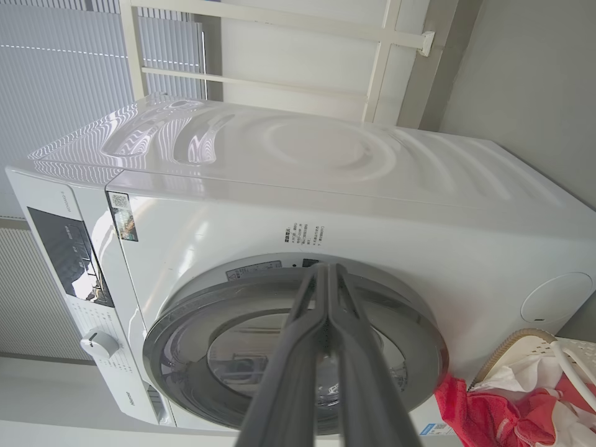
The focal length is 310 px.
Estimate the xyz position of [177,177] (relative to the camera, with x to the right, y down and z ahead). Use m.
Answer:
(-0.159, -0.059, 0.416)

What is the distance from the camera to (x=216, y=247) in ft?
1.307

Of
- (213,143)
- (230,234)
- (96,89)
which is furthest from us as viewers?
(96,89)

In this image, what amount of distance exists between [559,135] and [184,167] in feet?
2.271

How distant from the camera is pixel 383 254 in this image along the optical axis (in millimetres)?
398

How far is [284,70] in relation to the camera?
123.6cm

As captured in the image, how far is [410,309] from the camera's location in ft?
1.279

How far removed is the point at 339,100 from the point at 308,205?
101.7 cm

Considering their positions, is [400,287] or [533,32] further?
[533,32]

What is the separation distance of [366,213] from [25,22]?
1465 mm

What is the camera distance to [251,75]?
1194 mm

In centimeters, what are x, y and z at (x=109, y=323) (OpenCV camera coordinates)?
(-30.0, 15.9, 48.5)

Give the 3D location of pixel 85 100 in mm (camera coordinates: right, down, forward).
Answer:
(-839, -485, 1268)

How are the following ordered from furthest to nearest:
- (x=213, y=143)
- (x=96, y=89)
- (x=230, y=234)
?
(x=96, y=89) → (x=213, y=143) → (x=230, y=234)

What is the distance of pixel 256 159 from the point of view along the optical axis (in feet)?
1.662

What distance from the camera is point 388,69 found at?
48.91 inches

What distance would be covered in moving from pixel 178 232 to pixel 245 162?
16.0 centimetres

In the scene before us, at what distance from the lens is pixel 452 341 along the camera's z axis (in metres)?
0.480

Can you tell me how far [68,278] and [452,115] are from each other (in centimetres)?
110.1

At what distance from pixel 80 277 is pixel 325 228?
359mm

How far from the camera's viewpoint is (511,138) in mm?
706

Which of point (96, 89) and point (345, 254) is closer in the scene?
point (345, 254)

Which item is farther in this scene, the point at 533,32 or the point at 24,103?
the point at 24,103
